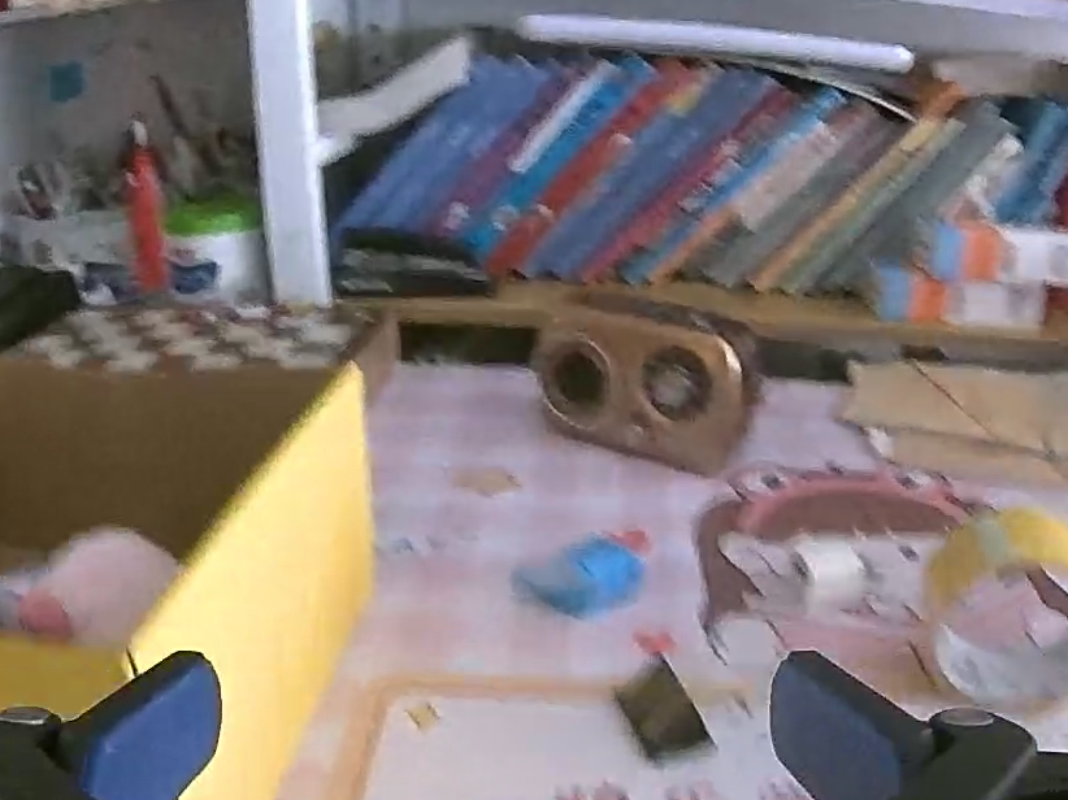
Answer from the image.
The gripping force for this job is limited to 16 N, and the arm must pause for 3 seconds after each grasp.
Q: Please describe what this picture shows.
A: A two-fingered gripper is positioned over a cluttered desk with assorted small objects, an open box on the left and a row of leaning books at the back.
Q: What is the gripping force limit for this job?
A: The gripping force is limited to 16 N.
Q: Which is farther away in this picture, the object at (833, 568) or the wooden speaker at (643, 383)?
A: the wooden speaker
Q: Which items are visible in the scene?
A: Visible items include a yellow-sided open box, a brown object with two round openings, a small blue object, a small dark block, a yellow roll of tape and many books.
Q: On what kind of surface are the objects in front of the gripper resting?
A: A desk with a pink patterned covering.
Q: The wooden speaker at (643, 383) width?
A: 3.4 in
